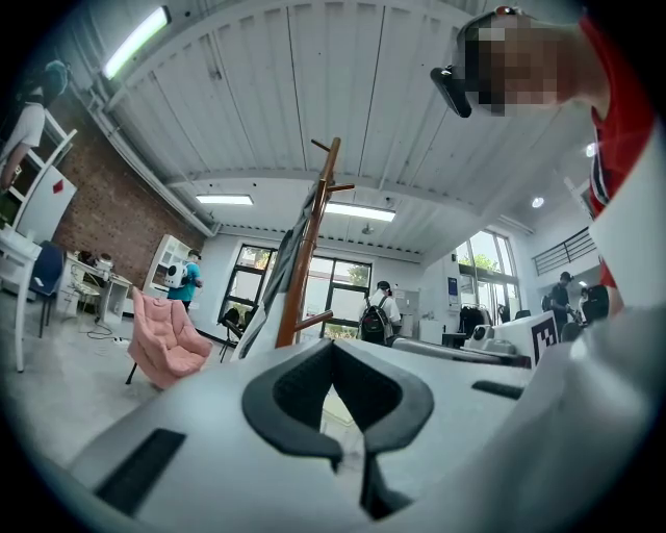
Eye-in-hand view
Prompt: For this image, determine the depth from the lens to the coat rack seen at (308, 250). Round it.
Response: Around 0.4 m.

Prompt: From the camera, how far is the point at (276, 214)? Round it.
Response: Around 3.2 m.

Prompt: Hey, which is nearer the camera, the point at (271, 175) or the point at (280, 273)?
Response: The point at (280, 273).

